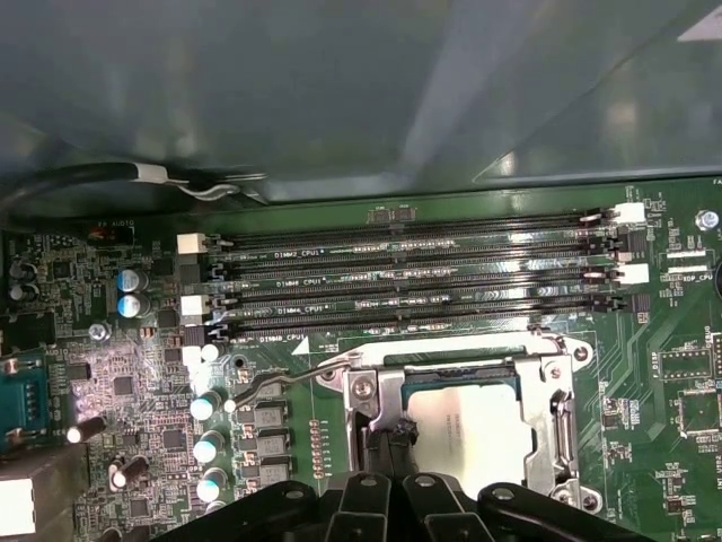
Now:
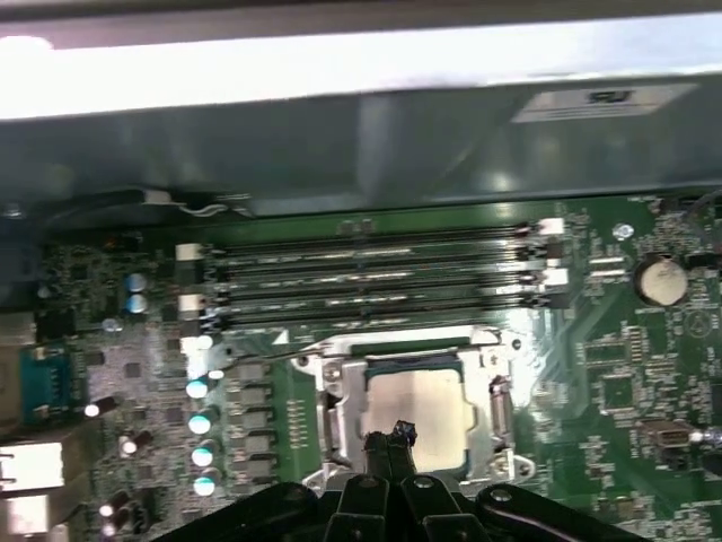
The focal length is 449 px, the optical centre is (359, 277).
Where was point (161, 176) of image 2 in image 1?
[156, 145]
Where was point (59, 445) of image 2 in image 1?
[29, 482]
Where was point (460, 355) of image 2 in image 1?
[516, 366]
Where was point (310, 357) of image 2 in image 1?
[337, 370]
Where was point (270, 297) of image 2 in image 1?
[288, 298]
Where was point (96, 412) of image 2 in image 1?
[79, 437]
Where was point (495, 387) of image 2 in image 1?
[558, 406]
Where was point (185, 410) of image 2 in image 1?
[187, 433]
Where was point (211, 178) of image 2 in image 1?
[221, 146]
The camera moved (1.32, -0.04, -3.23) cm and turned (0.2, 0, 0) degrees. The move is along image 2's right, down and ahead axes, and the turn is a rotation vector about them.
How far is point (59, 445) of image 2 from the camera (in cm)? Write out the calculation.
Same point in image 1: (29, 482)
Lens distortion: small
With the camera's turn undone = (29, 482) rotated by (-0.2, 0, 0) degrees = (28, 484)
Disparity in y = 484 - 445 = 39 px
Pixels from centre = 484 - 277 = 207 px
Depth = (focal length * move down - pixels from centre * move ahead) / disparity = (449 * (-0.04) - 207 * (-3.23)) / 39 = (-17.96 - (-668.61)) / 39 = 650.65 / 39 = 16.7 cm
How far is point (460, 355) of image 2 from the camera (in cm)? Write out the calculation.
Same point in image 1: (516, 366)
Lens distortion: small
With the camera's turn undone = (516, 366) rotated by (-0.2, 0, 0) degrees = (516, 368)
Disparity in x = 516 - 460 = 56 px
Pixels from centre = 516 - 359 = 157 px
Depth = (focal length * move right - pixels from centre * move ahead) / disparity = (449 * 1.32 - 157 * (-3.23)) / 56 = (592.68 - (-507.11)) / 56 = 1099.79 / 56 = 19.6 cm
